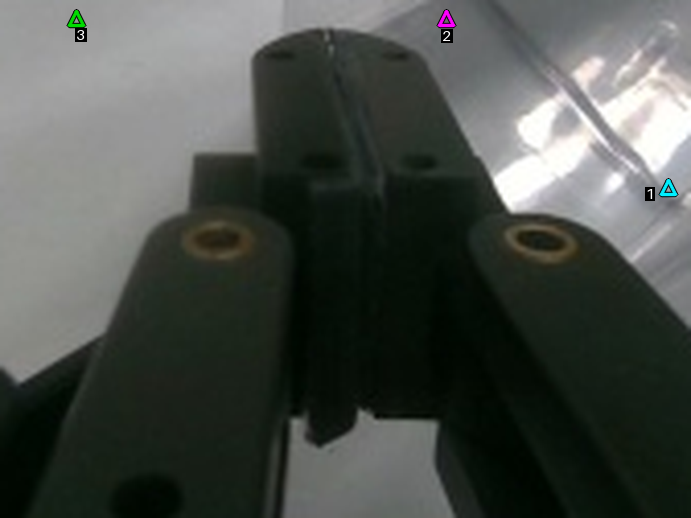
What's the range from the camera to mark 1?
approximately 14.3cm

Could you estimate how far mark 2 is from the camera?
approximately 15.8cm

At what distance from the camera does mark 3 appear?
approximately 14.2cm

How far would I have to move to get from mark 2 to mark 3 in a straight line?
approximately 6.4cm

